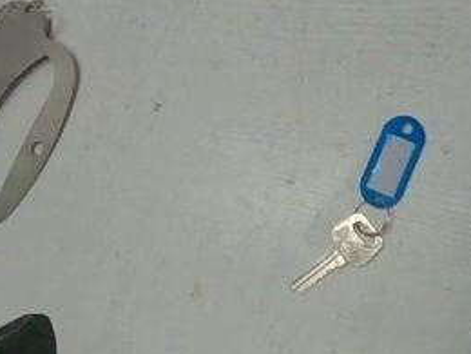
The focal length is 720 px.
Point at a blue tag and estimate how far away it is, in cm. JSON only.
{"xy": [399, 146], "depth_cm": 36.3}
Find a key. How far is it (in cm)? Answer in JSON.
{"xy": [359, 242], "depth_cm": 36.4}
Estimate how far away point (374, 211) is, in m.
0.364
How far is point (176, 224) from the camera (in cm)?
39.7
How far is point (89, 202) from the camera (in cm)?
41.6
